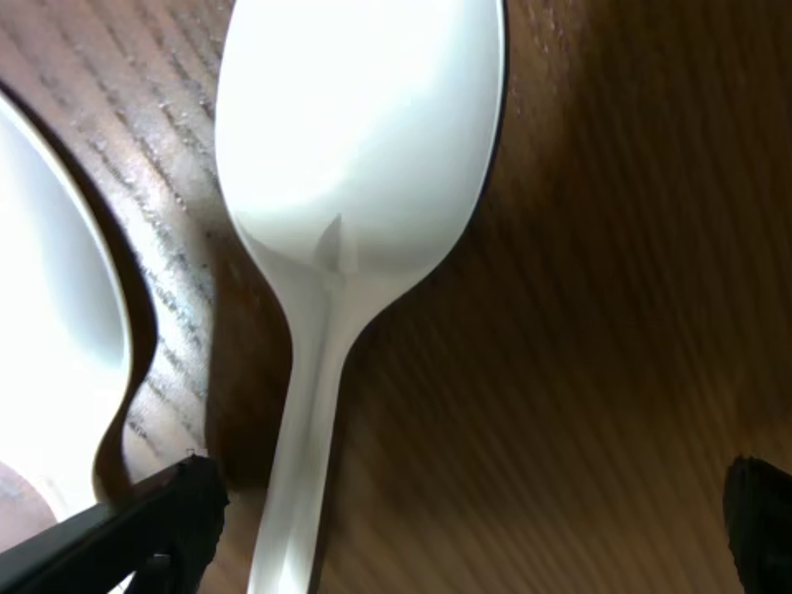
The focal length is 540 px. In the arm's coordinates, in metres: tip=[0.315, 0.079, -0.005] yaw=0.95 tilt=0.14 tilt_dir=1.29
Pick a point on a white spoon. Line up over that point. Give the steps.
White spoon: pixel (32, 329)
Where the gripper would land: (458, 459)
Offset right in the image ~ -0.067 m
Offset up in the image ~ 0.031 m
Image right, in the arm's axes = (cos(yaw), sin(yaw)) = (cos(0.95), sin(0.95)) = (0.582, 0.813)
Image up, in the arm's axes = (-sin(yaw), cos(yaw)) = (-0.813, 0.582)
Move = offset right * image right + offset up * image up = -0.067 * (0.582, 0.813) + 0.031 * (-0.813, 0.582) = (-0.064, -0.036) m
New position = tip + move = (0.315, 0.079) + (-0.064, -0.036) = (0.251, 0.043) m
Distance to move = sqrt((-0.064)**2 + (-0.036)**2) = 0.073 m
Lined up already (within 0.02 m)? 0.073 >= 0.02, so no
